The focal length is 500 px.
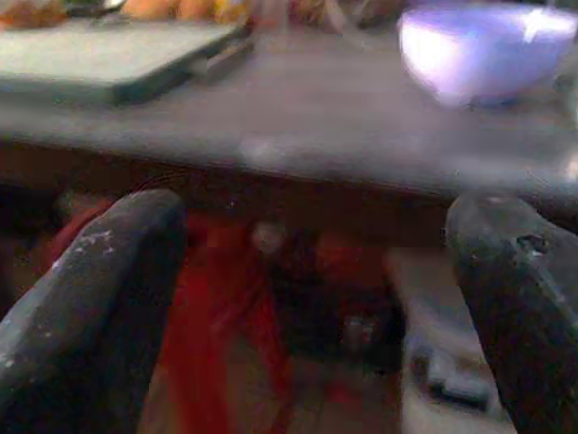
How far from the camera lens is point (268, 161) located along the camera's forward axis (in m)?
0.314

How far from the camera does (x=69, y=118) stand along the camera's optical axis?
364 millimetres

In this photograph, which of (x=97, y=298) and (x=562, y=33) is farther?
(x=562, y=33)

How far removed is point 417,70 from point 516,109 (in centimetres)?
8.4

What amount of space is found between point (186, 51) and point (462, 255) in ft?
1.374

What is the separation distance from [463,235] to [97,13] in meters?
0.684

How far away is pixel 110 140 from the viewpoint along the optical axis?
0.341 meters

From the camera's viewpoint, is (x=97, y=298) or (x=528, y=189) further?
(x=528, y=189)

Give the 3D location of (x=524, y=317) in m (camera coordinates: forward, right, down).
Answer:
(0.072, 0.034, 0.014)

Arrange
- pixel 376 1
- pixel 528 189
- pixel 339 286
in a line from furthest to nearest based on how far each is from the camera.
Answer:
pixel 339 286 > pixel 376 1 > pixel 528 189

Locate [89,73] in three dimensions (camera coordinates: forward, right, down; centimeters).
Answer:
(41.4, -17.0, -12.2)

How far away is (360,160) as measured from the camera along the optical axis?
0.301 metres

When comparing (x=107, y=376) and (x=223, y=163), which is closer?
(x=107, y=376)

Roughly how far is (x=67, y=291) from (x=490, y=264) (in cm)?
6.4

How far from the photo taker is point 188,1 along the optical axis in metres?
0.637

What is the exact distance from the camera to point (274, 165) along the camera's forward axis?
313mm

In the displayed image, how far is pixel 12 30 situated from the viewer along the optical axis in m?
0.572

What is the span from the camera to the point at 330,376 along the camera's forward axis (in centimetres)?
94.1

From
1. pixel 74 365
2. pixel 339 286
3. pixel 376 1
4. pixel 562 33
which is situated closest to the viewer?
pixel 74 365

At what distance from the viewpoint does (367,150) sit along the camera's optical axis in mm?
307

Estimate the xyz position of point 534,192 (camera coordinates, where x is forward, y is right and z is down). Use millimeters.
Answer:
(278, 139, -14)

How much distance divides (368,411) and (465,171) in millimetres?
707

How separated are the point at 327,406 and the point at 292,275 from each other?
0.790 feet
